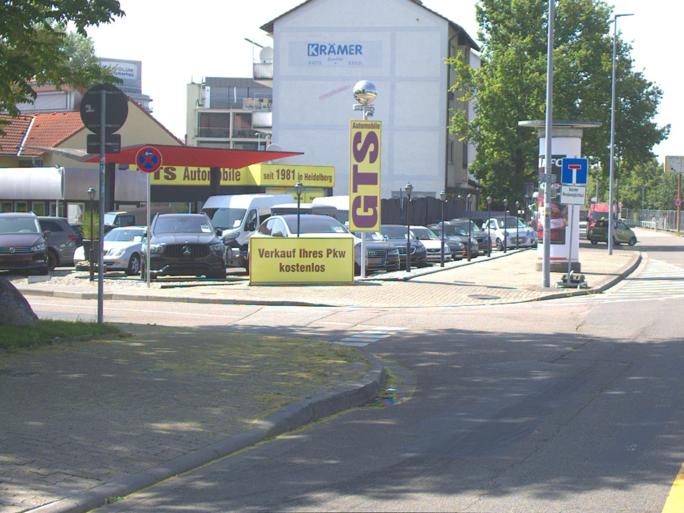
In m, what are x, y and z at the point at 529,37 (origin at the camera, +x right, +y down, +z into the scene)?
(10.19, -11.79, 79.37)

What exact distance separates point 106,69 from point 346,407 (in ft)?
31.7

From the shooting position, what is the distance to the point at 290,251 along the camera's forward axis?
1310 inches

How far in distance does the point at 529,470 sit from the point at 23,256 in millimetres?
29463

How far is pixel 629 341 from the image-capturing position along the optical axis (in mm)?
19141

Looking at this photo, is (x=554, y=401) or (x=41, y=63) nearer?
(x=554, y=401)

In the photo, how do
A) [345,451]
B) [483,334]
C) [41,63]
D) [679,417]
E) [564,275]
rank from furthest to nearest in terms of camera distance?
[564,275], [483,334], [41,63], [679,417], [345,451]

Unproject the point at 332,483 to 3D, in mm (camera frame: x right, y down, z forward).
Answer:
(-61, 1414, 9177)

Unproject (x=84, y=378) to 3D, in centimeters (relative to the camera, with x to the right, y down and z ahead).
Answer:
(-225, 106, 1283)

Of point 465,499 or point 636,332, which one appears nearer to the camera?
point 465,499

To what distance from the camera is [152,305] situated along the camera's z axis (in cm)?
2702

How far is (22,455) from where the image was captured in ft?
30.5

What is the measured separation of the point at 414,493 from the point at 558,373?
686 cm

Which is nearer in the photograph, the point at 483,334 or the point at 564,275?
the point at 483,334

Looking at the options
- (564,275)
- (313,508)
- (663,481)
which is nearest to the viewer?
(313,508)

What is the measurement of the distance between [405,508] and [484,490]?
29.4 inches

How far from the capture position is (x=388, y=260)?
1617 inches

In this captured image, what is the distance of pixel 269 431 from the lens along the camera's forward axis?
11.1 meters

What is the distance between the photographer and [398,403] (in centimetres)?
1353

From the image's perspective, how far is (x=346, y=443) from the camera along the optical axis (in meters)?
10.8

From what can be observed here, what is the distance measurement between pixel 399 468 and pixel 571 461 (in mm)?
1186

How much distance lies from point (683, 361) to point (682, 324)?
6.24m

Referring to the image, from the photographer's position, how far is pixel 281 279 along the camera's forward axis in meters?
33.3
